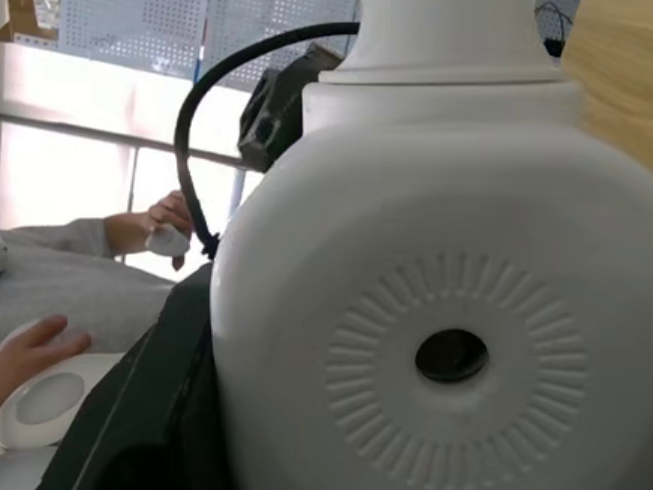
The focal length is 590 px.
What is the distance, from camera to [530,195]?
0.060m

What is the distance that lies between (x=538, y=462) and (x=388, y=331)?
23 mm

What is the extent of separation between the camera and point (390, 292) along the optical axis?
0.065 m

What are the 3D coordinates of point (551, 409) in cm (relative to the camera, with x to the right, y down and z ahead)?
(2.6, 1.9, 6.6)

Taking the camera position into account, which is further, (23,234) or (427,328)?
(23,234)

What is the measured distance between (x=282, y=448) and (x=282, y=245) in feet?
0.079

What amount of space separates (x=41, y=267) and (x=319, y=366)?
90.5 cm

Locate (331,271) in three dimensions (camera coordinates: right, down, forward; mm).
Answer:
(1, 3, 64)

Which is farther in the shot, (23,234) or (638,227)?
(23,234)

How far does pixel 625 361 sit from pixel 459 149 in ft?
0.100

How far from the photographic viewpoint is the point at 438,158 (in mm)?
61

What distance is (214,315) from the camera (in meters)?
0.068

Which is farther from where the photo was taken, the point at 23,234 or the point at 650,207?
the point at 23,234

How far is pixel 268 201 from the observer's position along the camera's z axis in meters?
0.065

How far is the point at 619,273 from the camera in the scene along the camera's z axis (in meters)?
0.061

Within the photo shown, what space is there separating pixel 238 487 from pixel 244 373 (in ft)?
0.056

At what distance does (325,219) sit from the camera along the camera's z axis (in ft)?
0.205

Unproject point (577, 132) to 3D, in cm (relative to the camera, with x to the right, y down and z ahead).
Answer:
(2.8, -1.2, 6.2)

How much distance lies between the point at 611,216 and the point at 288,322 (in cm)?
3.7

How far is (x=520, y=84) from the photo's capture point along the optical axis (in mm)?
64

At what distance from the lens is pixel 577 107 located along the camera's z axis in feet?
0.213
